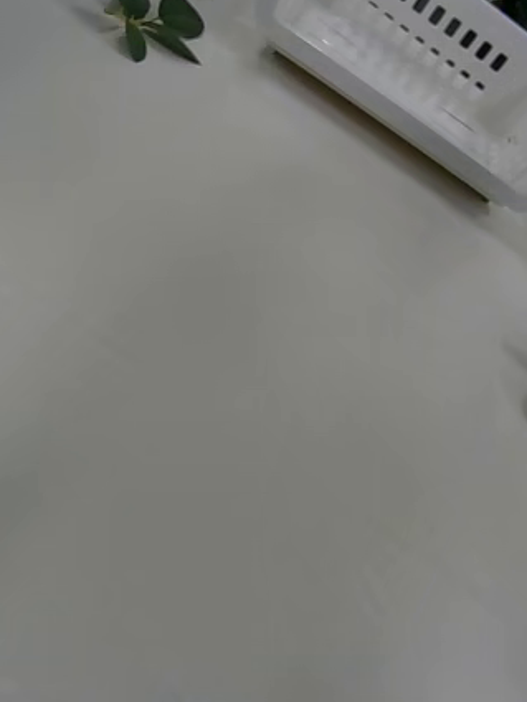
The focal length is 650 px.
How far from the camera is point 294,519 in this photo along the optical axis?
13.40 inches

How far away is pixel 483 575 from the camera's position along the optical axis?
1.271ft

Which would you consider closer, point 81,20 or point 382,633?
point 382,633

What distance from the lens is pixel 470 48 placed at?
88.0 cm

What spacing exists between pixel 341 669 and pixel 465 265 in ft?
1.439

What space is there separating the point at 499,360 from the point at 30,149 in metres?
0.399

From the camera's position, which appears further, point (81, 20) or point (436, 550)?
point (81, 20)

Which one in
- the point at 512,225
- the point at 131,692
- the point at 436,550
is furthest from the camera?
the point at 512,225

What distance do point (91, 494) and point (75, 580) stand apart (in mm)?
42

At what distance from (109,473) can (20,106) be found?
0.913 ft

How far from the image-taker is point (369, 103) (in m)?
0.691

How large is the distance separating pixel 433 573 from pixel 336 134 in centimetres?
45.8

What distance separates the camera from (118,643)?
0.829 feet

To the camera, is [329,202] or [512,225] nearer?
[329,202]

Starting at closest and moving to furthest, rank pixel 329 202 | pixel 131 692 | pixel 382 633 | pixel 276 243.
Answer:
pixel 131 692 < pixel 382 633 < pixel 276 243 < pixel 329 202

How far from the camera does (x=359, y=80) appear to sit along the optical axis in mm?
678

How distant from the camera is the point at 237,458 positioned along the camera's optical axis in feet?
1.136

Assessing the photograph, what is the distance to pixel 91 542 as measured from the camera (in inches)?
10.80

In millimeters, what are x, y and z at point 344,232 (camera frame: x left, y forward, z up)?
(-67, 559, 98)

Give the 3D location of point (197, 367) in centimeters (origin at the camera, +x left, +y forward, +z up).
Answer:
(3.8, 37.4, -1.0)

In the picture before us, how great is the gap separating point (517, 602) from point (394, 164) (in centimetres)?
46.3

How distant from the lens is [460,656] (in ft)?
1.114

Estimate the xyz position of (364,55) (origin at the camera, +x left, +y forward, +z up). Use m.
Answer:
(-0.122, 0.832, 0.359)
